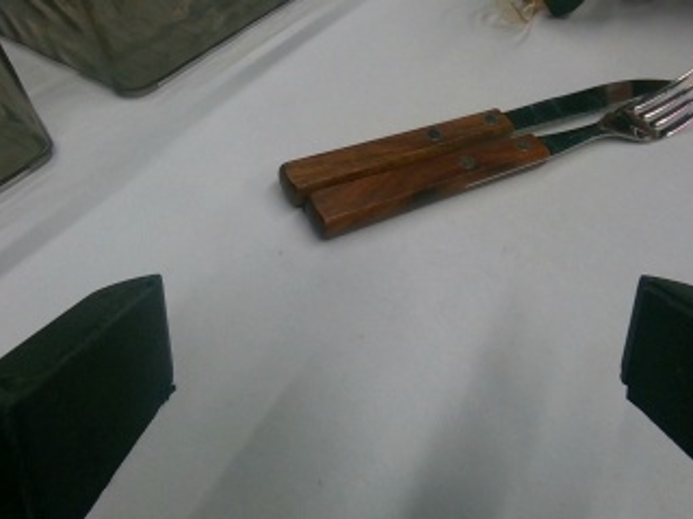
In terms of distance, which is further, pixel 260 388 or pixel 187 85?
pixel 187 85

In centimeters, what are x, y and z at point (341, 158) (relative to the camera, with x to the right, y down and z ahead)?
(-0.2, -3.6, 16.9)

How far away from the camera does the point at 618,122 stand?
7.98 inches

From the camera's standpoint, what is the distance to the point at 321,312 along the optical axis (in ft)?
0.474

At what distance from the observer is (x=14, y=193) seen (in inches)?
6.53

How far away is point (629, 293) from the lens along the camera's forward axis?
0.156 metres

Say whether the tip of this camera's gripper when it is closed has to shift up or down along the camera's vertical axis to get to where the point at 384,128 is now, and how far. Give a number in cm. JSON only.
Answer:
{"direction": "up", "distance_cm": 6.3}

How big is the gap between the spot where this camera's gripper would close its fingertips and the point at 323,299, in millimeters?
39

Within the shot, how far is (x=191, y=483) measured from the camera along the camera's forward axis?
11.4 centimetres

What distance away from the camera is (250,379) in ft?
0.428

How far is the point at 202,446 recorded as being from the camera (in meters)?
0.119

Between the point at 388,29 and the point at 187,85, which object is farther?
the point at 388,29

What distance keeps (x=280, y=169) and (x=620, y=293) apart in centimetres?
12.3

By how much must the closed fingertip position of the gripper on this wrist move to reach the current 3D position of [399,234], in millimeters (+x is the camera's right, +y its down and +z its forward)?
(7, -16, 51)

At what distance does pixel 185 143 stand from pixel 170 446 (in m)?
0.117

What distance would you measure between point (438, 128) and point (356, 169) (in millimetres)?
41

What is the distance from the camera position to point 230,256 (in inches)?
6.10

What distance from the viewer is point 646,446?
4.95 inches

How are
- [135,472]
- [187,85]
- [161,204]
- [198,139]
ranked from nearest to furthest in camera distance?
[135,472]
[161,204]
[198,139]
[187,85]

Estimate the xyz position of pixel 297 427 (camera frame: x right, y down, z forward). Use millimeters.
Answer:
(-13, 44, 124)

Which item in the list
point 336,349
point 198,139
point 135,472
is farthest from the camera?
point 198,139

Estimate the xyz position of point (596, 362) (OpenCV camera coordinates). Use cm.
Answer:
(7.5, 3.1, 14.0)

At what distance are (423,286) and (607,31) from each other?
0.708 feet

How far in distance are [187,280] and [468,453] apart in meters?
0.097

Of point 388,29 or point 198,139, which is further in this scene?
point 388,29

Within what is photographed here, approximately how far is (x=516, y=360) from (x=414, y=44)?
0.176 m

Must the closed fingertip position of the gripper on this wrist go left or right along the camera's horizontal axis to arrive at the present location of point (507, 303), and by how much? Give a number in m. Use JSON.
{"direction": "right", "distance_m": 0.041}
